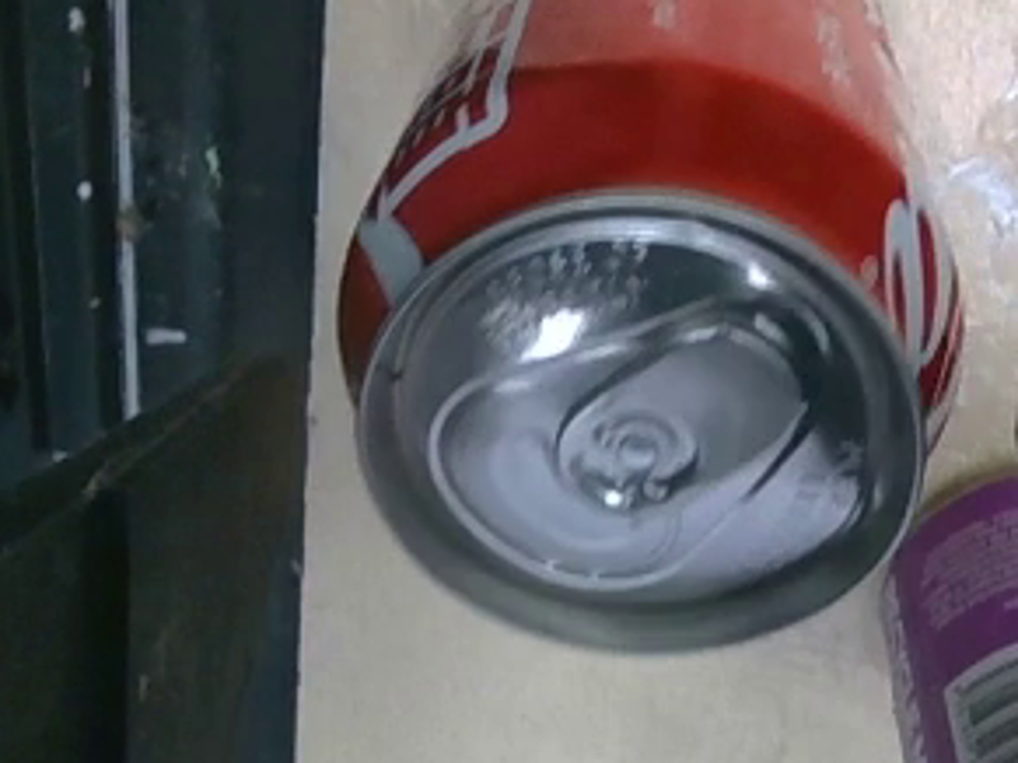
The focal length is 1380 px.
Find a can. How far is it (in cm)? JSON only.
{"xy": [652, 323], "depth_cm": 12.3}
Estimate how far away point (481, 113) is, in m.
0.133
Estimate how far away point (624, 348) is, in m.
0.124
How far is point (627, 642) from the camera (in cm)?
14.6
